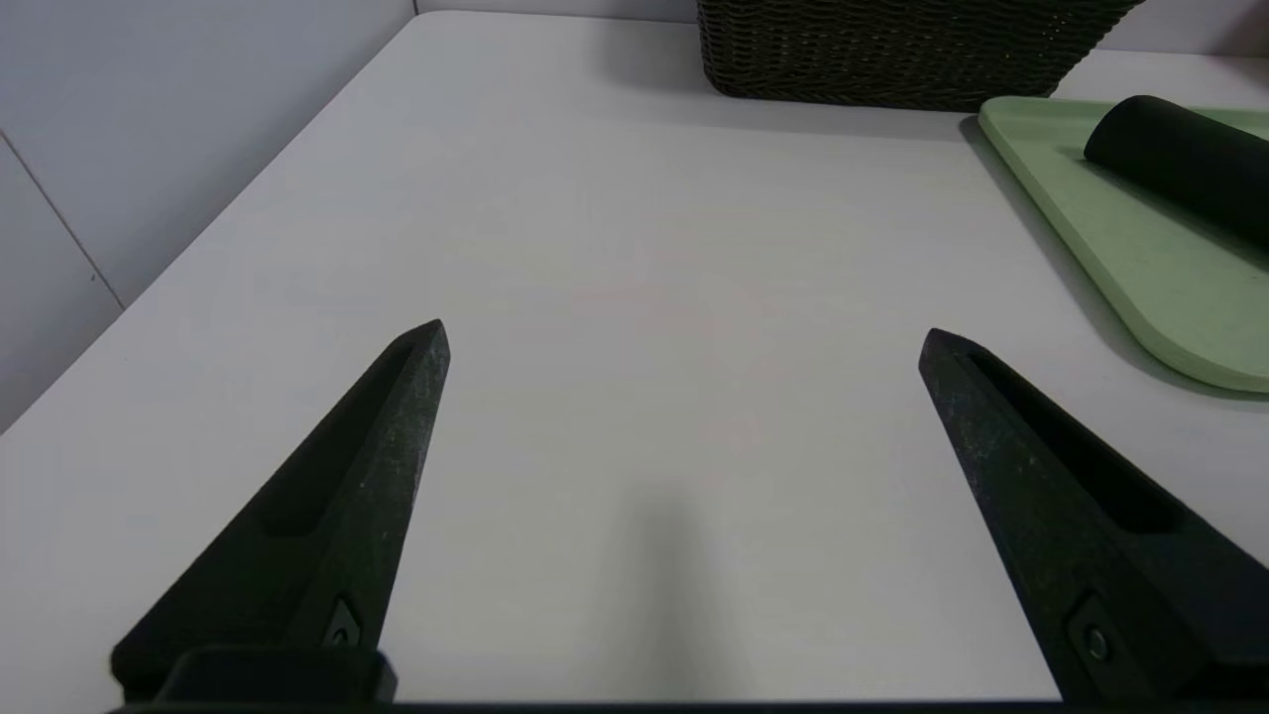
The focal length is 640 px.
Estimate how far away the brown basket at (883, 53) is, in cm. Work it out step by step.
Actual size ≈ 24.2 cm
Edges: (703, 56), (1085, 56)
Size in the image = 1085 - 703 = 382 px
Distance from the camera = focal length · actual size / size in the image = 640 · 24.2 / 382 = 40.5 cm
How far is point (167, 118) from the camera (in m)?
0.30
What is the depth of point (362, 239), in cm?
30.7
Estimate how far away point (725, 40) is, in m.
0.41
